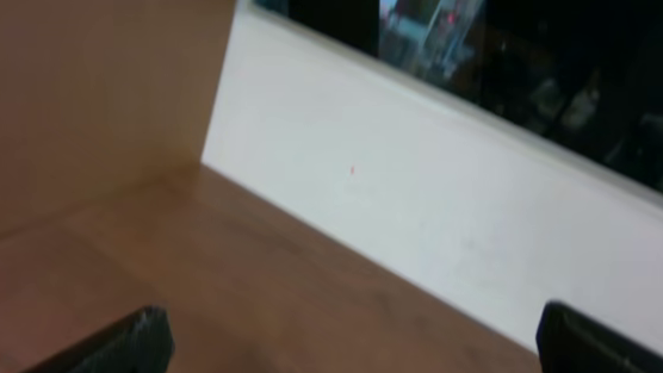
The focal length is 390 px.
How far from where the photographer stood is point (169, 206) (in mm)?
772

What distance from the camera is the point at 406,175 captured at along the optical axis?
756 millimetres

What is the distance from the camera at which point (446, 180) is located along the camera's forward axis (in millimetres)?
727

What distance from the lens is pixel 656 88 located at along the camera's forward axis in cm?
58.5

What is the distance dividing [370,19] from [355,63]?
8.3 centimetres

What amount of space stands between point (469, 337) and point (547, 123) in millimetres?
425

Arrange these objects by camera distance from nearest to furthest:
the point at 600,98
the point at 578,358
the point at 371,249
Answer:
the point at 578,358 < the point at 600,98 < the point at 371,249

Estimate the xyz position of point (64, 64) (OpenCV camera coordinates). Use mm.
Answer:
(-361, -165, 533)

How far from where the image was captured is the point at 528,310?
73.8cm

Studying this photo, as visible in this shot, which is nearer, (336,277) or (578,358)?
(578,358)

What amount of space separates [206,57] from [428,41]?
43.5 centimetres

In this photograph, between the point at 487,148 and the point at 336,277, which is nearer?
the point at 487,148

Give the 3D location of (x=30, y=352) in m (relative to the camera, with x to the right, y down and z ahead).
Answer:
(-0.351, 0.193, 0.460)

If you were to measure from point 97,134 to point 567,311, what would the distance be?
2.336ft

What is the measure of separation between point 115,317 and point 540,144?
706 mm

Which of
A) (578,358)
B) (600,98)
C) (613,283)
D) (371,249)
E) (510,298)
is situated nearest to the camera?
(578,358)

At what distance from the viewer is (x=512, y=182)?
26.80 inches

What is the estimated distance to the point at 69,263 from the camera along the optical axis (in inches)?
22.88

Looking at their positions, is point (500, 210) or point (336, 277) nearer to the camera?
point (500, 210)

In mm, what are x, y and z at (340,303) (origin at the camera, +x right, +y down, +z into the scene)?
(17, 211, 700)

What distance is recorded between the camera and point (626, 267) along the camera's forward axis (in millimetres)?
644

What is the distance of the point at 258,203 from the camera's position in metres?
0.890

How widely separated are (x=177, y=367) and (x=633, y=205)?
73.3 centimetres
